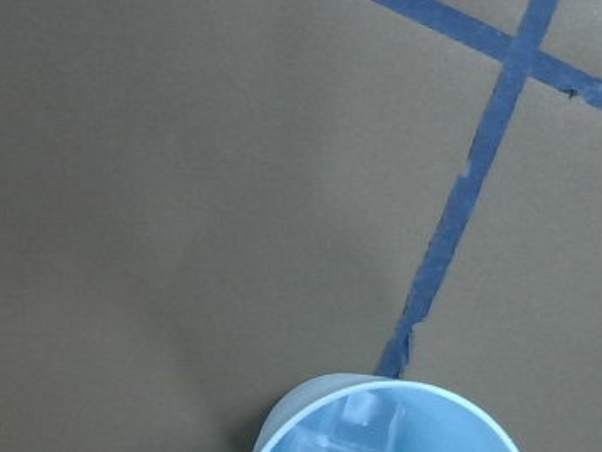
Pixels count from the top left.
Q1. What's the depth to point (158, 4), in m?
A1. 0.267 m

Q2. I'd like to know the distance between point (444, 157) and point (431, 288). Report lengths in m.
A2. 0.046 m

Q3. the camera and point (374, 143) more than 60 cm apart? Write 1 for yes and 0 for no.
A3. 0

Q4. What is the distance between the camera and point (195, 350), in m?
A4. 0.264 m

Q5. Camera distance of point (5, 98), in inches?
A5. 10.3 in

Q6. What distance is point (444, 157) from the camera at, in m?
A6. 0.275 m

